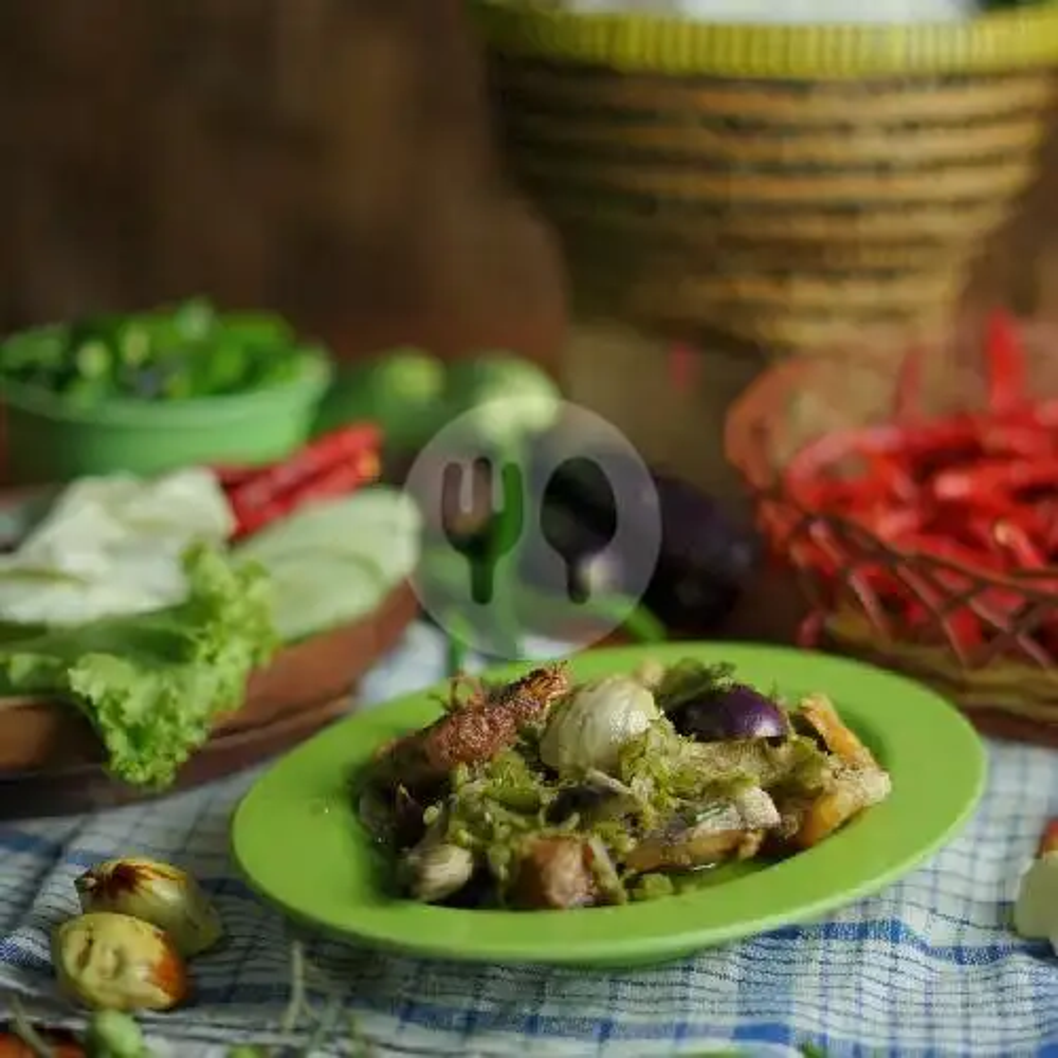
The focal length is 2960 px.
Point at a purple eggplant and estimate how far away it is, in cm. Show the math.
Position in the image: (684, 542)
Edges: (538, 472), (745, 582)
Span in pixels = √((745 − 538)² + (582 − 472)²) = 234 px
Actual span ≈ 9.0 cm
Distance from the camera = focal length × actual span / span in pixels = 2960 × 9.0 / 234 = 113.8 cm
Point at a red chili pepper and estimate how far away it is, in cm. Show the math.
Position in the image: (305, 464)
Edges: (231, 502), (377, 428)
Span in pixels = √((377 − 231)² + (502 − 428)²) = 164 px
Actual span ≈ 6.5 cm
Distance from the camera = focal length × actual span / span in pixels = 2960 × 6.5 / 164 = 117.3 cm
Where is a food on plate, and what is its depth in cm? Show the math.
Position in the image: (610, 786)
Edges: (360, 811), (872, 756)
Span in pixels = √((872 − 360)² + (811 − 756)²) = 515 px
Actual span ≈ 15.4 cm
Distance from the camera = focal length × actual span / span in pixels = 2960 × 15.4 / 515 = 88.5 cm
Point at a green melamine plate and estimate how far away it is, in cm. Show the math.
Position in the image: (728, 904)
Edges: (246, 872), (982, 783)
Span in pixels = √((982 − 246)² + (872 − 783)²) = 741 px
Actual span ≈ 22.0 cm
Distance from the camera = focal length × actual span / span in pixels = 2960 × 22.0 / 741 = 87.9 cm
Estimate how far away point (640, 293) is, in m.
1.250
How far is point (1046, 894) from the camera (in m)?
0.910
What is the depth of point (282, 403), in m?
1.249
